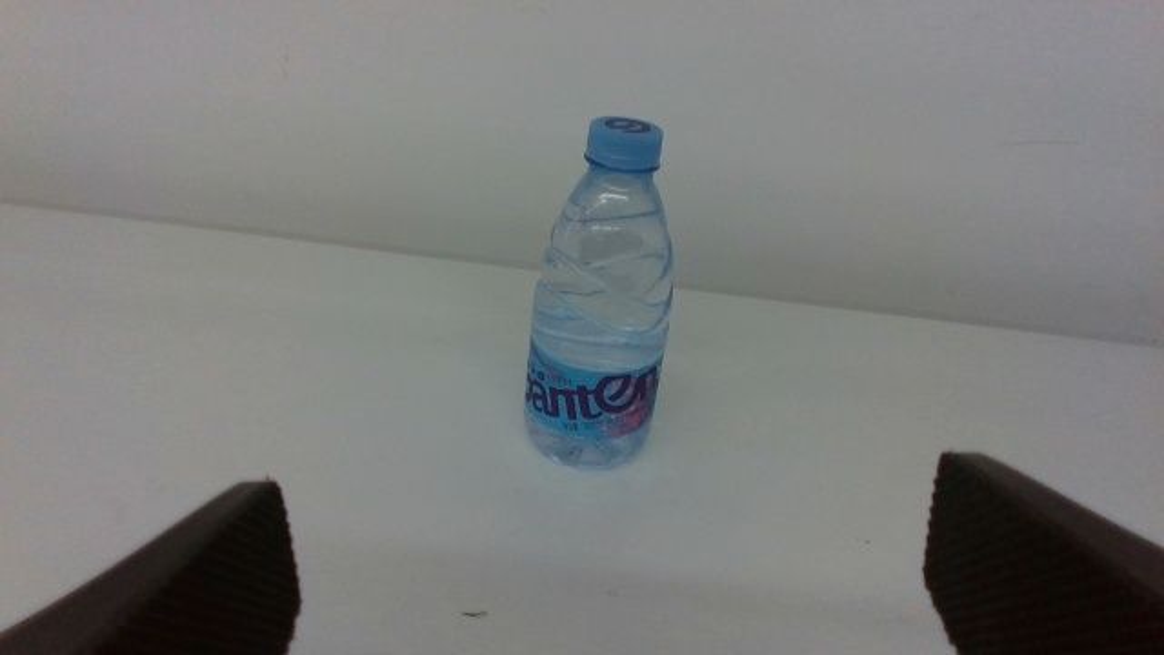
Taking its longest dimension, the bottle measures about 159 millimeters.
